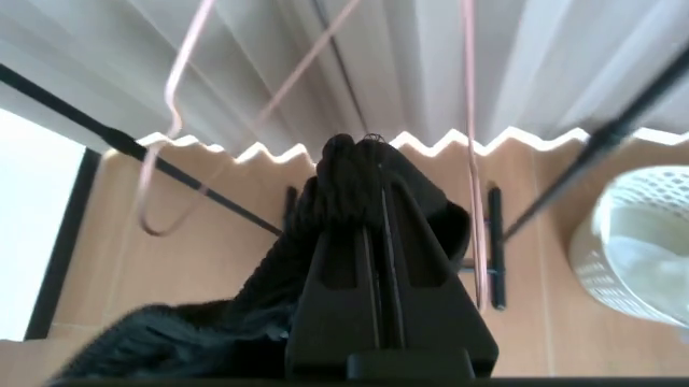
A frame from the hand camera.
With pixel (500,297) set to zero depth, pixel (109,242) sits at 44.7 cm.
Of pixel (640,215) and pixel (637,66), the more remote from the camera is pixel (640,215).
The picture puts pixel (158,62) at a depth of 94.8 cm.
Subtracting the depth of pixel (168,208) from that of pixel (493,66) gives -67.2 cm.
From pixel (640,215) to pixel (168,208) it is 174.5 cm.
